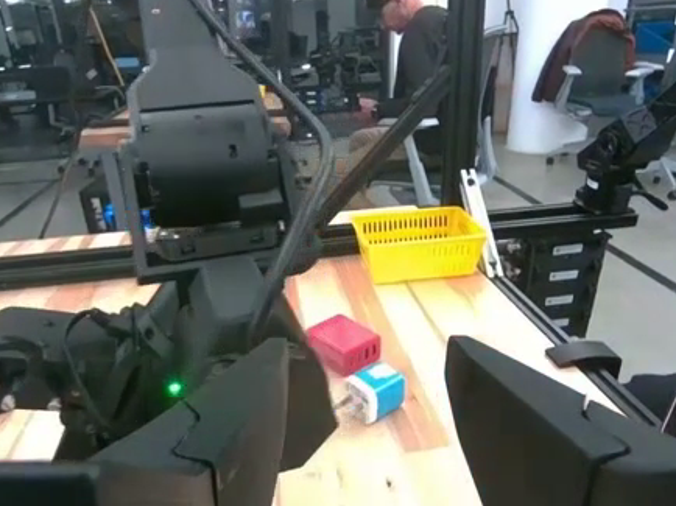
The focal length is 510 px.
measured fingertip distance to the red charger near (343, 341) (mm): 357
